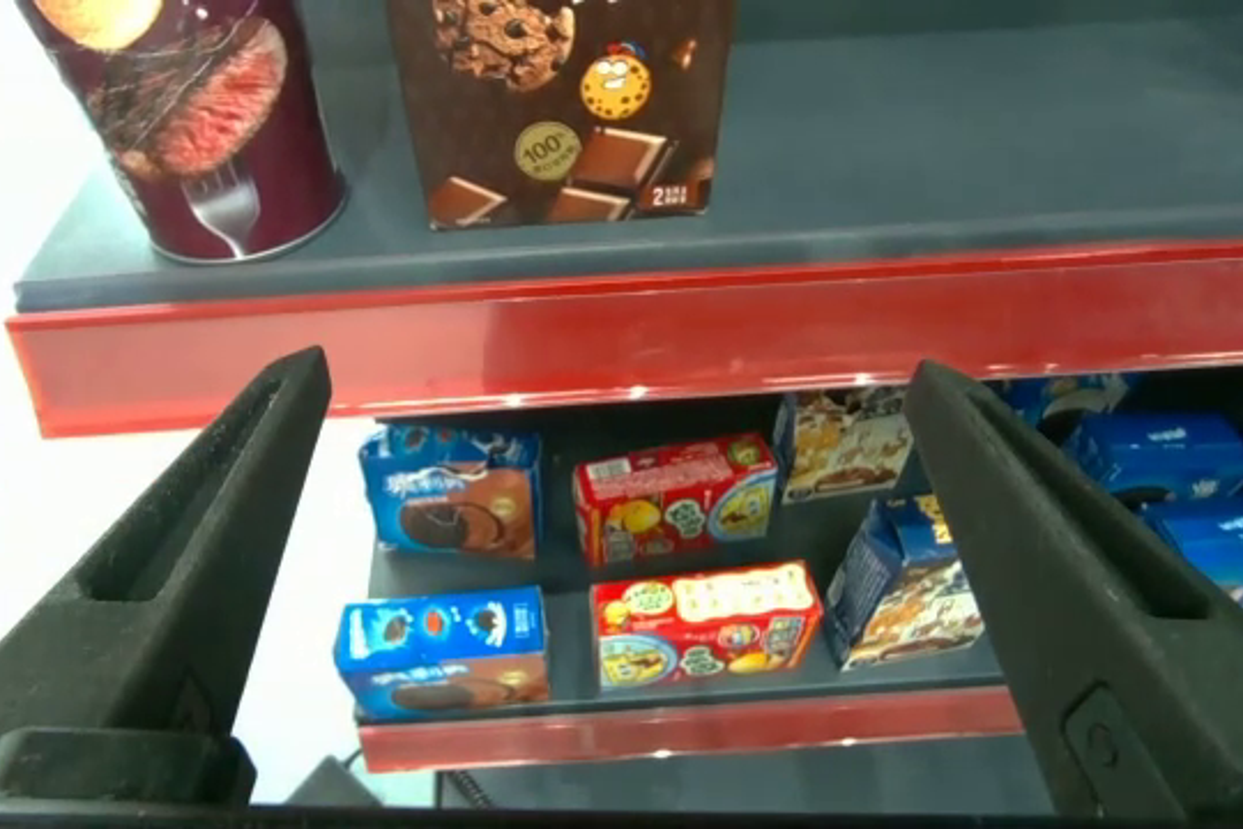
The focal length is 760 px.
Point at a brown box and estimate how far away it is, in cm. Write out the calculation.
Position in the image: (558, 104)
Edges: (408, 115), (719, 115)
Size in the image = 719 - 408 = 311 px
Physical size ≈ 8.5 cm
Depth = focal length * physical size / size in the image = 760 * 8.5 / 311 = 20.8 cm
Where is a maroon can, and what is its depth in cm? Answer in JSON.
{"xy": [199, 116], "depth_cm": 19.8}
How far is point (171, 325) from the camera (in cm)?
22.0
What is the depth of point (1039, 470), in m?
0.10
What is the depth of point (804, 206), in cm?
23.0
